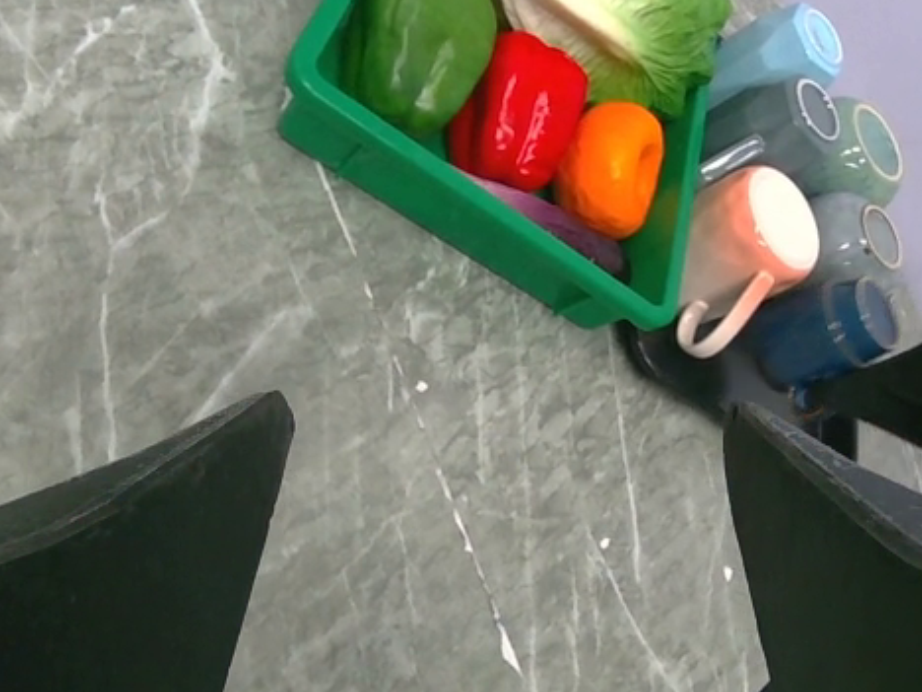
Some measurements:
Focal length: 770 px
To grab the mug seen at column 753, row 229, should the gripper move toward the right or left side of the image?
right
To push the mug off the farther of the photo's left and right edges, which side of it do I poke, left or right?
right
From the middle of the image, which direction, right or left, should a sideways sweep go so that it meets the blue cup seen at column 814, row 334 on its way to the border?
right
